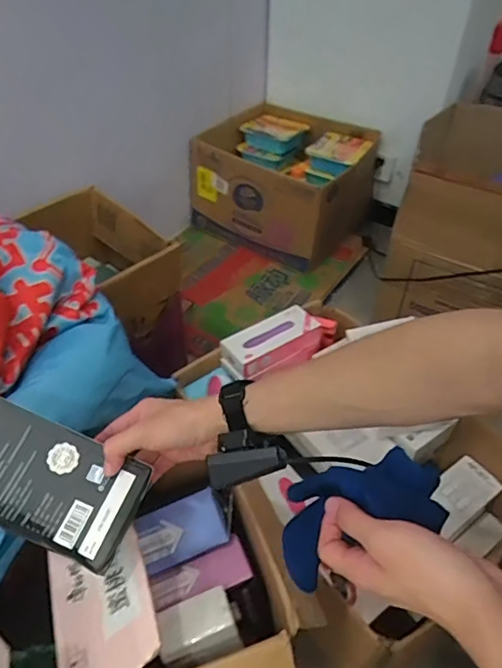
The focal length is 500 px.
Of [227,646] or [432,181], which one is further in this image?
[432,181]

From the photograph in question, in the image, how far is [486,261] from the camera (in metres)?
0.993

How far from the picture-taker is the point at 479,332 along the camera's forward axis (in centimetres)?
34.5

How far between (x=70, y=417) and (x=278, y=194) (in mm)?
846

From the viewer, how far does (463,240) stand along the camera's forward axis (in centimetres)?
100.5

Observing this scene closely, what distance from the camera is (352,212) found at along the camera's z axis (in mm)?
1360

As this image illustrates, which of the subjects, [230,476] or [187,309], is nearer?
[230,476]

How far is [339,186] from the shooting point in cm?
123.6

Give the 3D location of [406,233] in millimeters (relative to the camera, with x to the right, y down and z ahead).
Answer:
(326, -212, 1055)

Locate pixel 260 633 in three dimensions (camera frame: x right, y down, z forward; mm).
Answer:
(11, 364, 610)

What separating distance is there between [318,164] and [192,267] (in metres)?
0.465

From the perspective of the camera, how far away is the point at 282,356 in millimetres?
906

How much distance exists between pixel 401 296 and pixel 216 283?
1.646 ft

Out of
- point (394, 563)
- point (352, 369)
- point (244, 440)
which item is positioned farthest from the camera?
point (244, 440)

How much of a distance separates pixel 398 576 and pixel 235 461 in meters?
0.167

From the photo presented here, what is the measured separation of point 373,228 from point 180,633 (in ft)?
4.013

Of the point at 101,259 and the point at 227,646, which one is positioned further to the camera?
the point at 101,259

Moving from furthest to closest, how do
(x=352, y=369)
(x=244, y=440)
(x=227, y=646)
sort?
(x=227, y=646), (x=244, y=440), (x=352, y=369)

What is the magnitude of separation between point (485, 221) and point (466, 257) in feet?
0.307

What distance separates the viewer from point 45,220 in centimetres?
117.7

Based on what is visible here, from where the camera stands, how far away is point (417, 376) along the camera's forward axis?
0.366 meters

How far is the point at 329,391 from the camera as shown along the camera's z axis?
0.417 metres

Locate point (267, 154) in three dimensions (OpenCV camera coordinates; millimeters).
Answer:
(51, -552, 1540)
